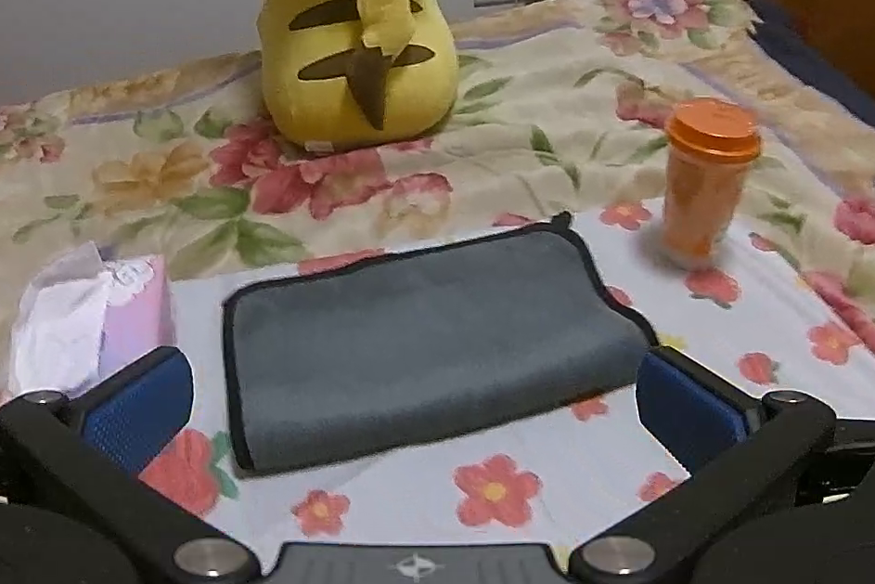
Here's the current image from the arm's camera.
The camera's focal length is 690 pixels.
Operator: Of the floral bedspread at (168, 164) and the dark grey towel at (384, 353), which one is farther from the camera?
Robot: The floral bedspread is the more distant one.
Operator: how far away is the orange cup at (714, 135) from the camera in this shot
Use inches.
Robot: The depth is 19.6 in.
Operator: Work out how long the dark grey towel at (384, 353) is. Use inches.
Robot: It's about 11.6 in long.
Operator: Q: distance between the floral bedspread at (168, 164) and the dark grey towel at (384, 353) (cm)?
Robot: About 44.6 cm.
